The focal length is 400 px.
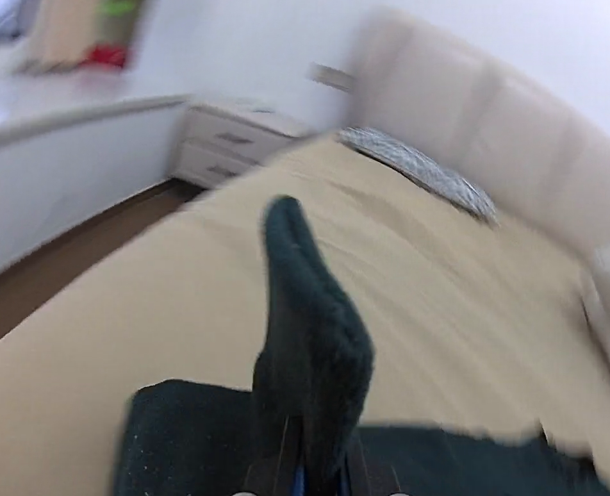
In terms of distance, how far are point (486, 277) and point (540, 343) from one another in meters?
0.193

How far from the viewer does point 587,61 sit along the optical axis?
1348 millimetres

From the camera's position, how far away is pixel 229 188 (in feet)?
2.079

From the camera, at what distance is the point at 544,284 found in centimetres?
95.0

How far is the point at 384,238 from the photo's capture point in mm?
688

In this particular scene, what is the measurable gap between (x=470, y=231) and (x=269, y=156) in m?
0.854

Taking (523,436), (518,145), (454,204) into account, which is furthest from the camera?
(518,145)

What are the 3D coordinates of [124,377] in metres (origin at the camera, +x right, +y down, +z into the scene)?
(-0.133, 0.088, 0.252)

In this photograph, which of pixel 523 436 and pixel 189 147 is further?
pixel 189 147

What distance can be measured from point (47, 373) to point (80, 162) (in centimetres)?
106.9

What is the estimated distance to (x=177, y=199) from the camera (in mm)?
1657

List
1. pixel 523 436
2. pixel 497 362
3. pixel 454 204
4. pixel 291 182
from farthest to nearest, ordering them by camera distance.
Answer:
1. pixel 454 204
2. pixel 291 182
3. pixel 497 362
4. pixel 523 436

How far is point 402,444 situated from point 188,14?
1.831m

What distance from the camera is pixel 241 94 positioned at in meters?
1.825

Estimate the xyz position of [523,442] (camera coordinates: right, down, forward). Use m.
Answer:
(0.241, 0.201, 0.339)

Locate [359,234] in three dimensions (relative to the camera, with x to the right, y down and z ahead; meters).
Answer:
(0.090, -0.023, 0.654)

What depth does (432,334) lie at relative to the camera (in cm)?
46.2

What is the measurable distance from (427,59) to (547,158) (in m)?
0.673

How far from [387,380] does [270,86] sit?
1746 mm

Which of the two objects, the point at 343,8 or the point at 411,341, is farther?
the point at 343,8

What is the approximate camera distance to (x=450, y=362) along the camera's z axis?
0.424 m

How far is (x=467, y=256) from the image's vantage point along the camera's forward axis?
81.5 cm

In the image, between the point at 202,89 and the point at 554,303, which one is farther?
the point at 202,89
